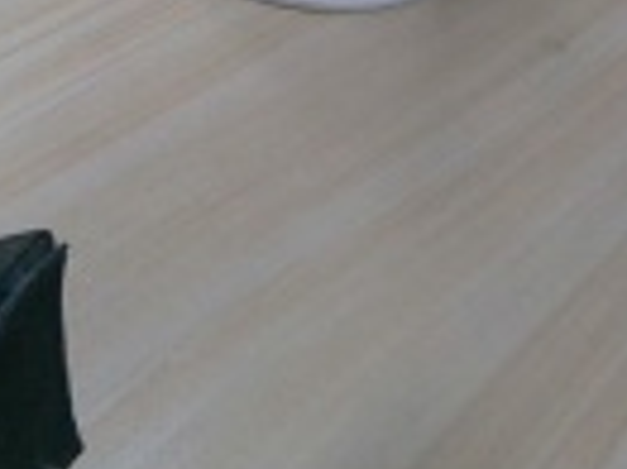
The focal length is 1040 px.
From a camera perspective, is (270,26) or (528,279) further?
(270,26)

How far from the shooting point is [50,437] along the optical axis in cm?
9.4

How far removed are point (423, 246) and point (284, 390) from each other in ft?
0.139

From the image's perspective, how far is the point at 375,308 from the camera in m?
0.180

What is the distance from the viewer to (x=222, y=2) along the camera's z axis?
9.14 inches

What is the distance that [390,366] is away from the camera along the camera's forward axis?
17.2 cm

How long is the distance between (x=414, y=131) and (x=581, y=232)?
0.129ft

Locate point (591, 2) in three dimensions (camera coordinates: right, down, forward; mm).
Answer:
(70, -58, 257)

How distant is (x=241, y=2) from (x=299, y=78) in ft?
0.090

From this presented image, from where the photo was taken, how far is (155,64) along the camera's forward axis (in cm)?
21.4

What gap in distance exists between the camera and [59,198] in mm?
186

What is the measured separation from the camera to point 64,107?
20.1 centimetres

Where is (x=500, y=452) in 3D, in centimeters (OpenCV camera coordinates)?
(3.0, 3.5, 16.4)

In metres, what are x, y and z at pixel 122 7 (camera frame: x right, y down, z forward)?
(-0.041, -0.049, 0.225)

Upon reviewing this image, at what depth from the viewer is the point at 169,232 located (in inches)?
7.26

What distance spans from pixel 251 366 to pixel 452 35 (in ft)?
0.346

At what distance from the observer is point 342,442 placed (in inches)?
6.35

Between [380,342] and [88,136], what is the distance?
0.068 metres
